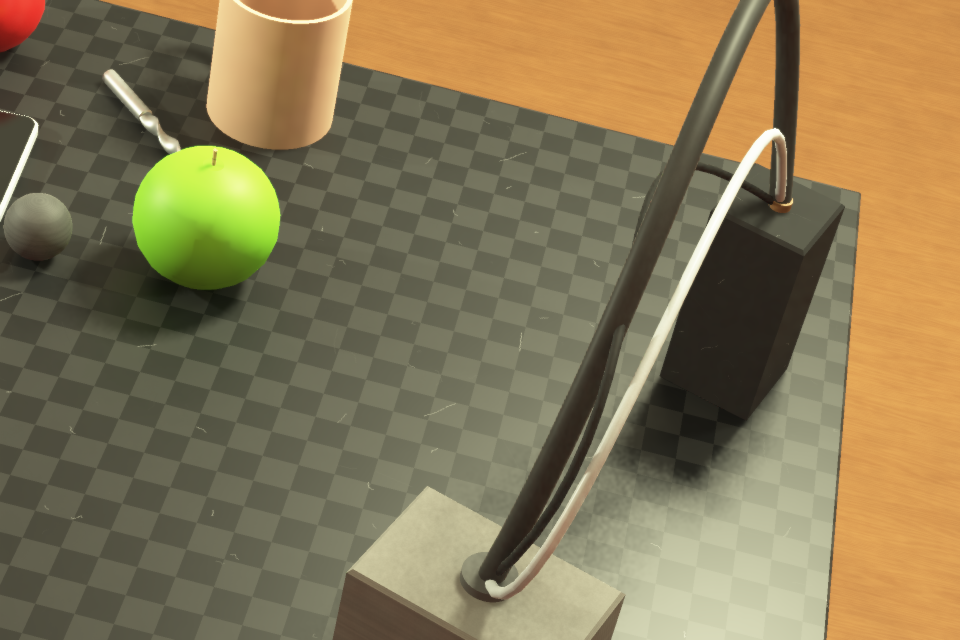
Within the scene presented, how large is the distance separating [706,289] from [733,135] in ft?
4.71

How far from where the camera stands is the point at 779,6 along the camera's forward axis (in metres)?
1.17

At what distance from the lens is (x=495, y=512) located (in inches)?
47.89

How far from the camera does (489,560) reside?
1.04 meters

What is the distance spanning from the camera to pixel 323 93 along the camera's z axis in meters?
1.41

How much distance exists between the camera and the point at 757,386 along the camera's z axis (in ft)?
4.23

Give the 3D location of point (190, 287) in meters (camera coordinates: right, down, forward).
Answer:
(-0.163, -0.018, 1.292)

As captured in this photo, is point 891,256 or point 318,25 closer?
point 318,25

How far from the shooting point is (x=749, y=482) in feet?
4.17

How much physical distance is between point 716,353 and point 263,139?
32.2 cm

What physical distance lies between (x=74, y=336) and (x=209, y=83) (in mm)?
237

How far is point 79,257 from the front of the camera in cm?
131.2

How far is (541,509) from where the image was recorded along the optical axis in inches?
40.22

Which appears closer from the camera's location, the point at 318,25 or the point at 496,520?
the point at 496,520

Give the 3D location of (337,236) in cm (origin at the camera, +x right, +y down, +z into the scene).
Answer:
(-8.5, -5.0, 136.9)

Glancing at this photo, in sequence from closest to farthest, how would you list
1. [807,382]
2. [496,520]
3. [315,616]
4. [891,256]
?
[315,616] < [496,520] < [807,382] < [891,256]

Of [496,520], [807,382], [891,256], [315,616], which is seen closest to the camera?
[315,616]

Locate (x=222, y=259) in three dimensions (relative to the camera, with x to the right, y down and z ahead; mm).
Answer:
(-142, -33, 1268)

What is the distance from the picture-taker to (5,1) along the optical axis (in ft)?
4.59

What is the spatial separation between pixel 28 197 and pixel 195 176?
0.10 m

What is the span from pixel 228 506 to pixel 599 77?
161.2 cm

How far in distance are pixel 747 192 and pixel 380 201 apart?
0.826 ft

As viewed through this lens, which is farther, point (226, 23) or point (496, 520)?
point (226, 23)
